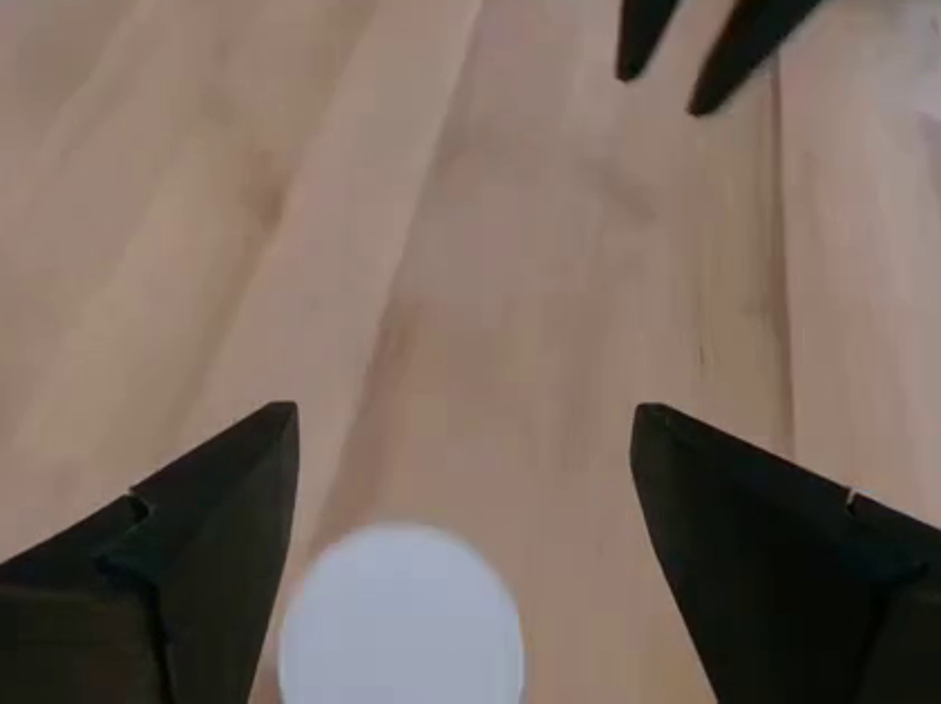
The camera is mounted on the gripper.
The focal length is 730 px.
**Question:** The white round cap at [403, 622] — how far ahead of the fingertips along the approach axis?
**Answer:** About 11 millimeters.

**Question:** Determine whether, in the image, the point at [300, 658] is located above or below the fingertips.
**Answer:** Below.

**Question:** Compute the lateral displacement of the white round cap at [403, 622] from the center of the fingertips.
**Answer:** Left: 11 millimeters.

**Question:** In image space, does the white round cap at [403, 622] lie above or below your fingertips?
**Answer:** Below.

